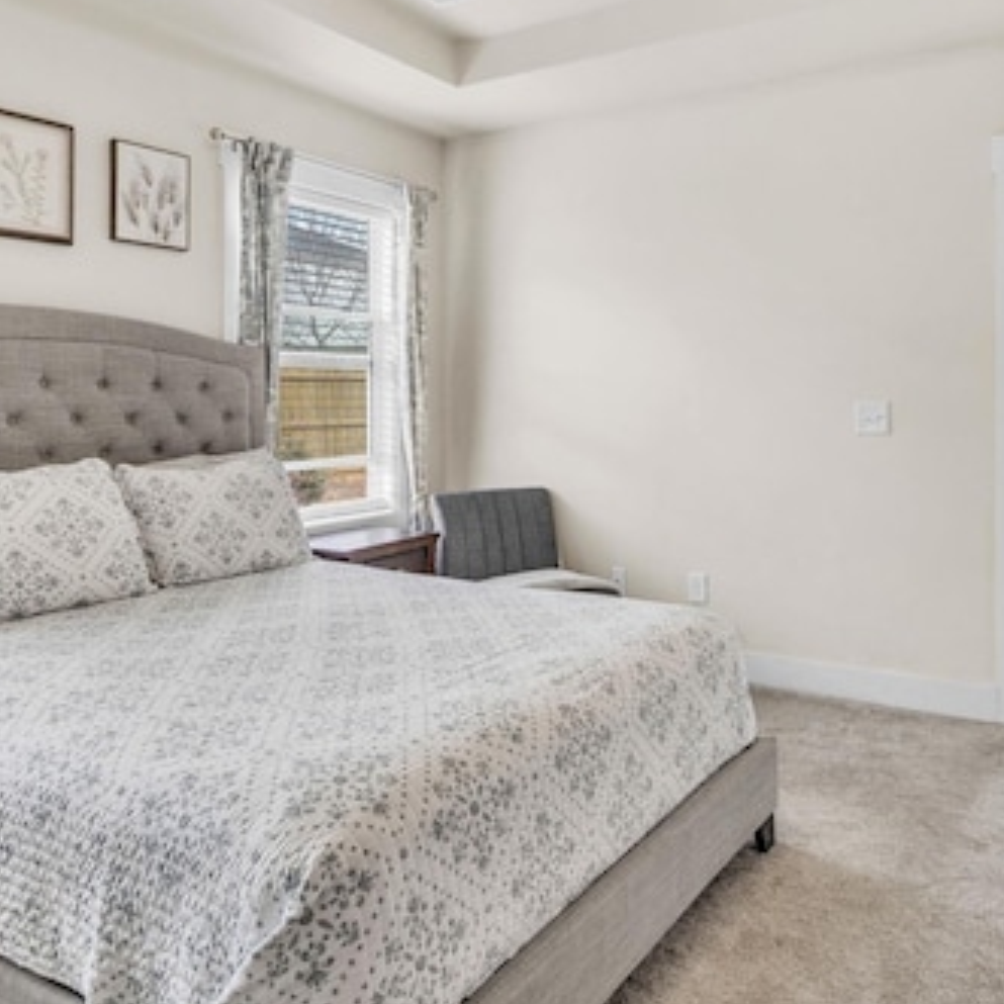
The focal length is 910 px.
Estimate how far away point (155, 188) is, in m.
3.24
